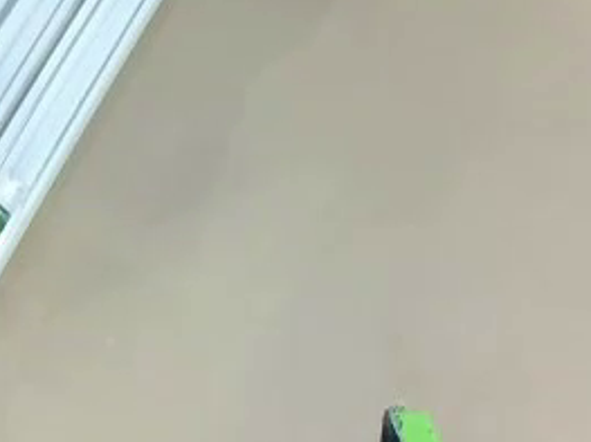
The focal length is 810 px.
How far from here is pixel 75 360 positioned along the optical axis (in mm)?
588

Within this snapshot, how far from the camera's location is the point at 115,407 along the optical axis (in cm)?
57.1

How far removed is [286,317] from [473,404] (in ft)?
0.467

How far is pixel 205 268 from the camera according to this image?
59.2 cm

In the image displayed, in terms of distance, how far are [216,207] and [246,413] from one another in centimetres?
15.4

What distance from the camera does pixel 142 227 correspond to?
0.612 metres

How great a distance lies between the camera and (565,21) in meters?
0.595

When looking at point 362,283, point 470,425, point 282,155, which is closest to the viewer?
point 470,425

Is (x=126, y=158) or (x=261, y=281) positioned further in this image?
(x=126, y=158)

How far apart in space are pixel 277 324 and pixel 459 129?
0.192 m

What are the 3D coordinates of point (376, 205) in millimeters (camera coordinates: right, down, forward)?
(58, -11, 581)

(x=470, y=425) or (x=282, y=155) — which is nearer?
(x=470, y=425)

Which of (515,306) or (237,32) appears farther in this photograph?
(237,32)

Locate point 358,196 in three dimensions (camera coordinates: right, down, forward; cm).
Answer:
(4.5, -1.7, 58.6)

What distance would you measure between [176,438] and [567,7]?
433 mm

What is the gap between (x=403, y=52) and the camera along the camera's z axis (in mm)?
614

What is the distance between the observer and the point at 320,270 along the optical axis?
1.884 ft

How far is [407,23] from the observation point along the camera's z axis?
2.035ft

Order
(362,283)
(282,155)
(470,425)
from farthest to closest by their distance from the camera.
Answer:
1. (282,155)
2. (362,283)
3. (470,425)

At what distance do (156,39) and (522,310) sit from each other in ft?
1.193

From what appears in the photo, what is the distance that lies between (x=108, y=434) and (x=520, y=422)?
0.938 ft

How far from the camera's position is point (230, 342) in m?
0.570

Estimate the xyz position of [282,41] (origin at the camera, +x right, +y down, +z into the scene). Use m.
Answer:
(-0.009, -0.142, 0.637)
